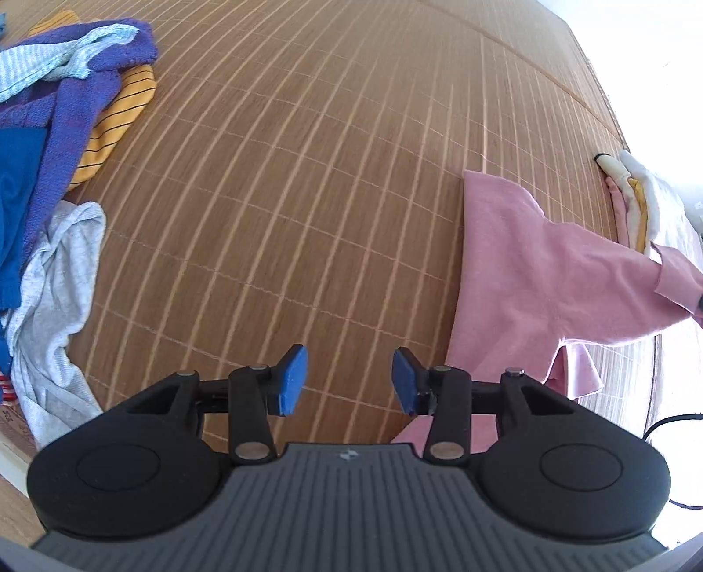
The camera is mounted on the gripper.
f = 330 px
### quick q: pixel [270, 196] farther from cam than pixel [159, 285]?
Yep

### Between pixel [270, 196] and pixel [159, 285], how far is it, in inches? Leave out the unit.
4.7

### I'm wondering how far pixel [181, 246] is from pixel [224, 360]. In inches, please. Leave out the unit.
3.9

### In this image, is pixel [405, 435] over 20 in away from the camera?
Nope

